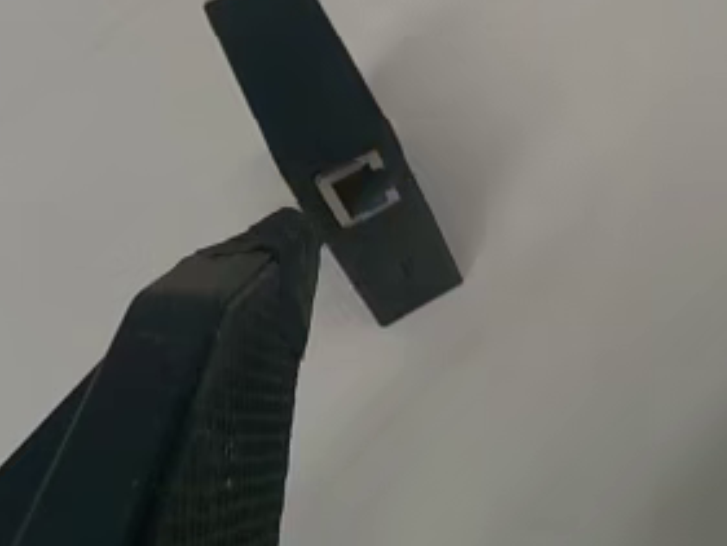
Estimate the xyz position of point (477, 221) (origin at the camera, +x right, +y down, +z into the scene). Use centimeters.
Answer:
(2.2, -1.0, 19.9)

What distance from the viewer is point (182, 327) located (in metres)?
0.08

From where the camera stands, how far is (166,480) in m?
0.07

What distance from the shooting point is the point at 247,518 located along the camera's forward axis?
0.265ft

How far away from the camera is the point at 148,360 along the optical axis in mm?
74

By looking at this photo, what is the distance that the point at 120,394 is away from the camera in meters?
0.07

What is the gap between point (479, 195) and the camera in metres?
0.20

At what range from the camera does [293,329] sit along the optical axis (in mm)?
97

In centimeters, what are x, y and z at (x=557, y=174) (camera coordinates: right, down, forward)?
(3.8, -1.9, 19.8)

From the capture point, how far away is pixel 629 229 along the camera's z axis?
0.610 ft

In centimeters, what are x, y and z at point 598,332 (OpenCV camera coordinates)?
(4.1, 1.0, 17.7)

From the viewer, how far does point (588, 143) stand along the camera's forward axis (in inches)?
7.86
